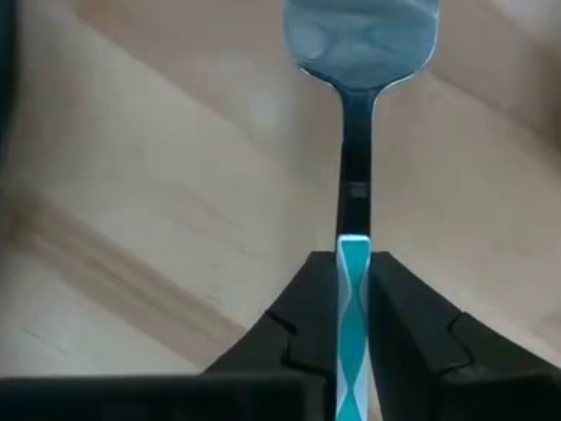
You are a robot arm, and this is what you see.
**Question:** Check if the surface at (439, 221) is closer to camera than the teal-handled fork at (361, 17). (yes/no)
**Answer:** no

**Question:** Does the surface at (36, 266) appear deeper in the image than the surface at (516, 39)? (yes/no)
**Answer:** yes

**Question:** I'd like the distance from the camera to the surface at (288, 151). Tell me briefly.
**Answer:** Looking through the camera, the surface at (288, 151) is about 117 millimetres away.

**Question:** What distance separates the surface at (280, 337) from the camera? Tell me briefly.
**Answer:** The depth of the surface at (280, 337) is 68 millimetres.

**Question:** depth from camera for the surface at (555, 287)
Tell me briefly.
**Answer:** From the viewpoint of this photo, the surface at (555, 287) is 118 millimetres away.

